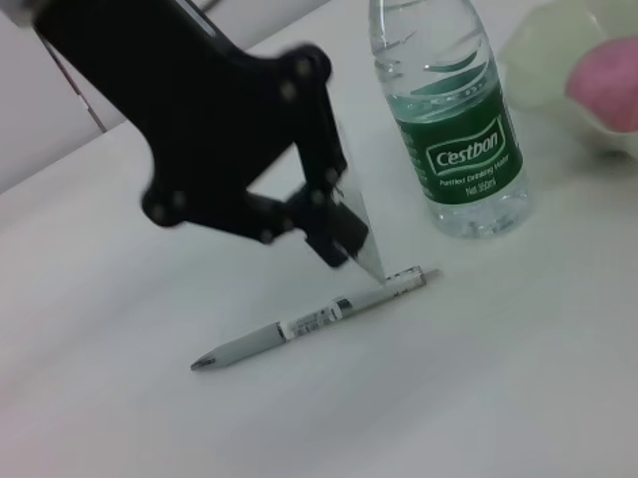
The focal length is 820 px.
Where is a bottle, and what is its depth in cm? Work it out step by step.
Pixel: (450, 109)
Endpoints: (385, 97), (494, 61)
Size in the image = sqrt((494 - 385)^2 + (97 - 61)^2) = 115 px
Actual size: about 5.9 cm
Distance from the camera = focal length * actual size / size in the image = 820 * 5.9 / 115 = 42.1 cm
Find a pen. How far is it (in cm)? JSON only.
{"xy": [314, 321], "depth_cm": 45.3}
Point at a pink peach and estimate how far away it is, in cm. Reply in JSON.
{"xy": [629, 81], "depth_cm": 44.2}
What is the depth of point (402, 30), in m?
0.399
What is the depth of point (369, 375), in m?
0.413
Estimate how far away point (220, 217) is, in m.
0.324
